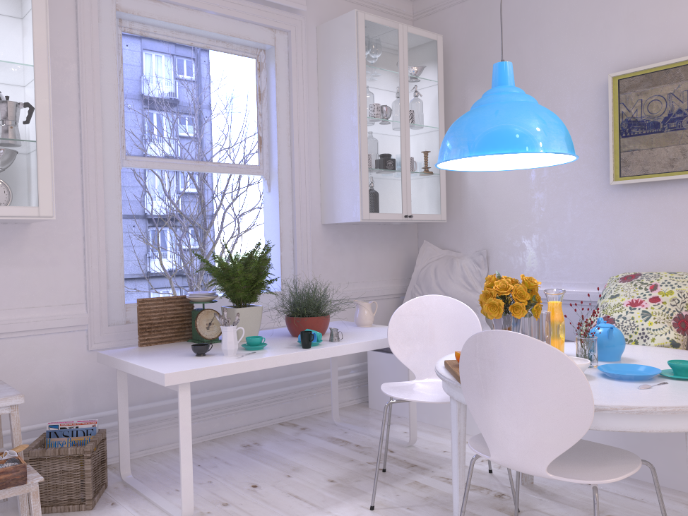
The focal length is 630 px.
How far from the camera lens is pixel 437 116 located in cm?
435

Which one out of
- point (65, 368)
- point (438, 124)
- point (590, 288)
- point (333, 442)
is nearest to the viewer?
point (65, 368)

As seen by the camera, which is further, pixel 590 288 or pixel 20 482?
pixel 590 288

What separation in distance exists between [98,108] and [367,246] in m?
2.02

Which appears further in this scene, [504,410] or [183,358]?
[183,358]

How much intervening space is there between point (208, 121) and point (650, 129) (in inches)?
99.0

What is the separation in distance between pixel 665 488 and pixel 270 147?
2.86 metres

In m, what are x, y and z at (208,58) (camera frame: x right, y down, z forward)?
(-0.82, -1.21, 3.80)

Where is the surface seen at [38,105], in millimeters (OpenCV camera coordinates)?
(-1305, -652, 2661)

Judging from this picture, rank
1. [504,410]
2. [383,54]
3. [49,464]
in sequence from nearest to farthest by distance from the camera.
[504,410] < [49,464] < [383,54]

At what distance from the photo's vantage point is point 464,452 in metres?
2.16

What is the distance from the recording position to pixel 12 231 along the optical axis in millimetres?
2953

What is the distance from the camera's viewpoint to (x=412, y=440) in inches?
132

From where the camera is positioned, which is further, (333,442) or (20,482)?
(333,442)

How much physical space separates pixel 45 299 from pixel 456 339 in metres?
2.00

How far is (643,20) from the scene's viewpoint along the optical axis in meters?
3.48

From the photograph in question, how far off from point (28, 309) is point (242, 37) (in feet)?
6.61

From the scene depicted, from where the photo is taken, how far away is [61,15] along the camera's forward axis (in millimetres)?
3100

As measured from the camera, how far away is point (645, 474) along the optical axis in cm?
282

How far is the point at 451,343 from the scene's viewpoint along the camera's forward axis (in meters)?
2.97

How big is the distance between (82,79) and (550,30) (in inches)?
109

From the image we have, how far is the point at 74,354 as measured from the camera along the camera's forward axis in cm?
314

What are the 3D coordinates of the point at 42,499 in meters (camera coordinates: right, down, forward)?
(-1.26, 1.01, 2.61)
